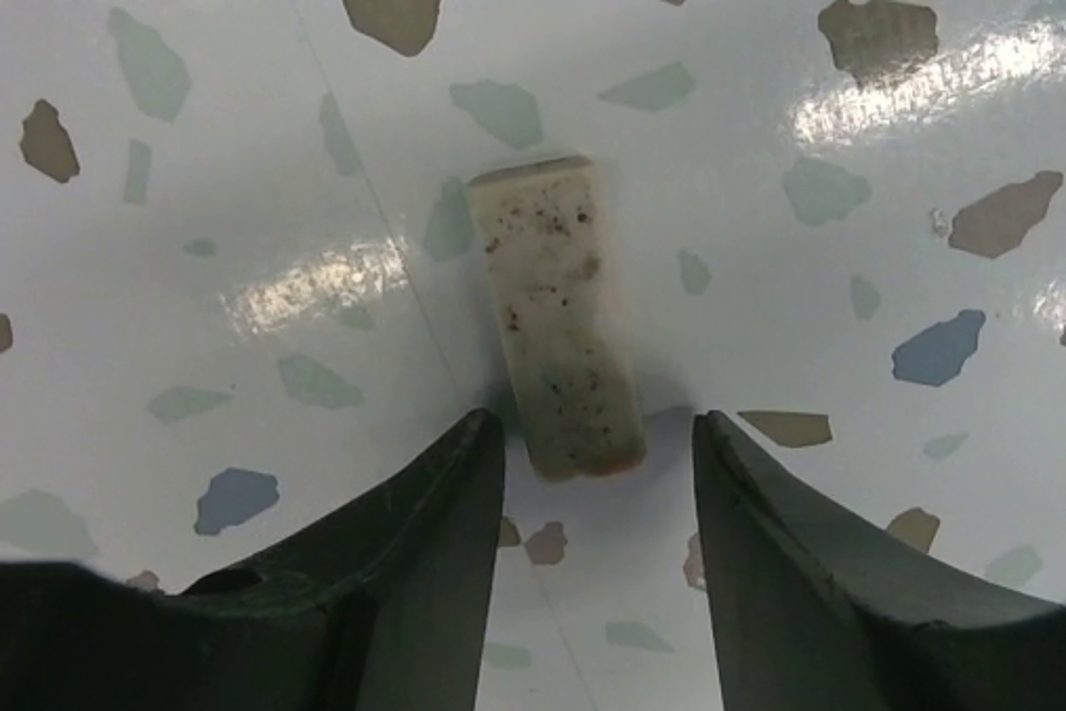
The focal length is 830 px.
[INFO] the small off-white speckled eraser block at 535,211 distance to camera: 12.8 cm
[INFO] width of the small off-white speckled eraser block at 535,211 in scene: 1.9 cm
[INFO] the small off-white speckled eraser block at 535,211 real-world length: 5.4 cm
